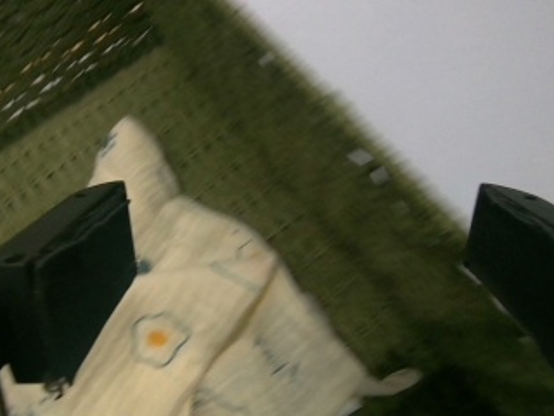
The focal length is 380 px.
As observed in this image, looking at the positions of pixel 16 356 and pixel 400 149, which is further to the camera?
pixel 400 149

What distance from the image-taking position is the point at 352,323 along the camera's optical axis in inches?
8.32

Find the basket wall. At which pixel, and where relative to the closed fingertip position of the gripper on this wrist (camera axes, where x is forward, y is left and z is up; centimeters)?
[315, 215], offset (11.2, -1.4, -0.3)

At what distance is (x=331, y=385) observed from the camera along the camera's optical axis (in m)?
0.185

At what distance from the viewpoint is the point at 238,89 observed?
0.639 feet

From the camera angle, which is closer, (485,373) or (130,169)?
(485,373)

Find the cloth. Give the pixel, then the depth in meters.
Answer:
(203, 338), 0.192 meters

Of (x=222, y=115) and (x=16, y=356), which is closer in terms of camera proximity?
(x=16, y=356)

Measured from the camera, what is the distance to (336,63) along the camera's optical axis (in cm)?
27.0

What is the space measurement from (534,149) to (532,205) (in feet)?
0.637

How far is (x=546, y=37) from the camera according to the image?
265 mm

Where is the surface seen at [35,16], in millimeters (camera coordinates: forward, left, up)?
(225, 147, 116)

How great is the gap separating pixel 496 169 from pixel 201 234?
0.189 meters

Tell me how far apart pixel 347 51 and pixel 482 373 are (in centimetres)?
21.9

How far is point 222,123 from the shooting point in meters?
0.257

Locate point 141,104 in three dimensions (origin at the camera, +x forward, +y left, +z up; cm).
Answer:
(26.7, 9.7, 7.4)

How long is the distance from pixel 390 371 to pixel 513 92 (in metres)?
0.200

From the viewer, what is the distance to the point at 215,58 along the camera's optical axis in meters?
0.194

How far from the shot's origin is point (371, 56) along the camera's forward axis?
26.9 centimetres
